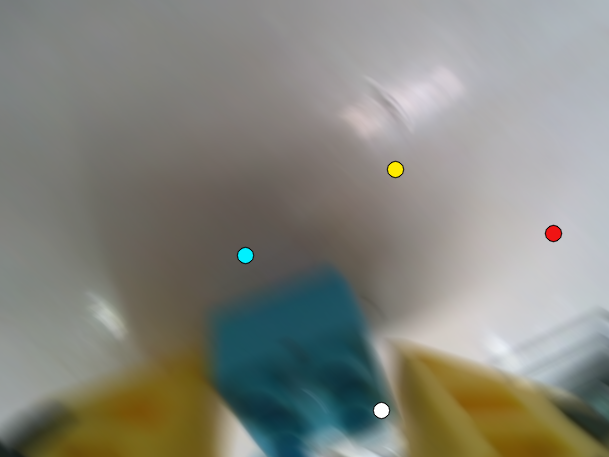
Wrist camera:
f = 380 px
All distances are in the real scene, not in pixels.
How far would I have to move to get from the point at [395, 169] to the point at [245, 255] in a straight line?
0.036 meters
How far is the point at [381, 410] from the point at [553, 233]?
0.063 meters
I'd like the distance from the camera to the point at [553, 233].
0.096 meters
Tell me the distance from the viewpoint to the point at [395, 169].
0.076 meters
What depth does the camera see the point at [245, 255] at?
0.080 meters
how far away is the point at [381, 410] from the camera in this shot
0.083 meters
